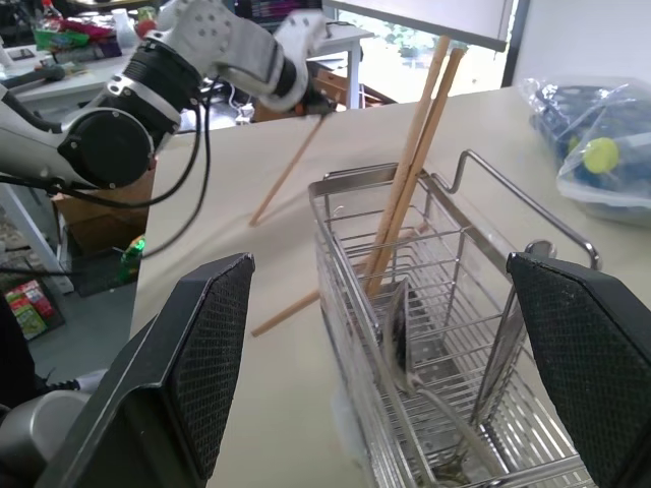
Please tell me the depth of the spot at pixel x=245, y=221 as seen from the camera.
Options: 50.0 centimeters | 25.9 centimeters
50.0 centimeters
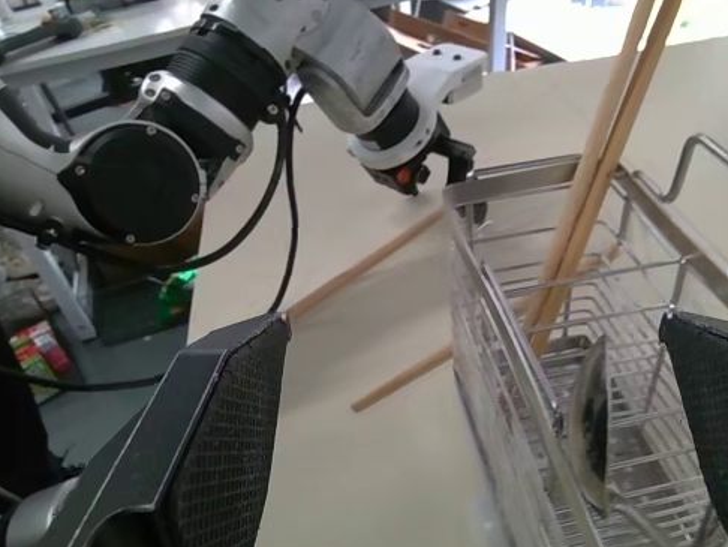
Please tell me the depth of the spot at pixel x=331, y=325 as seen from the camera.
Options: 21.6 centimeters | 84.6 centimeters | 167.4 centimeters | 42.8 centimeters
42.8 centimeters
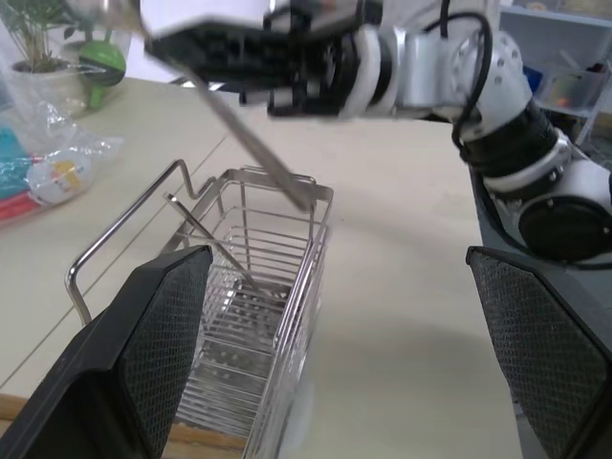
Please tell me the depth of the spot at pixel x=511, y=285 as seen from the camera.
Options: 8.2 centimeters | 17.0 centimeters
8.2 centimeters
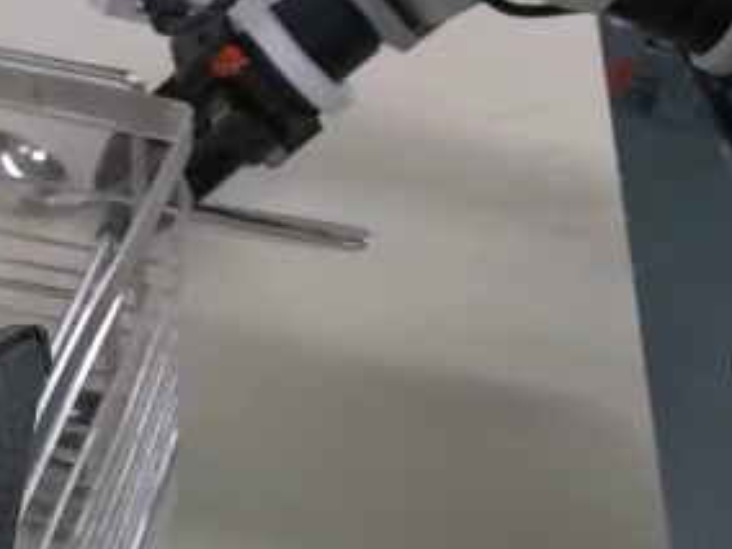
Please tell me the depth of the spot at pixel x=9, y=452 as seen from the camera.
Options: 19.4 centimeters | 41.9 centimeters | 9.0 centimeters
9.0 centimeters
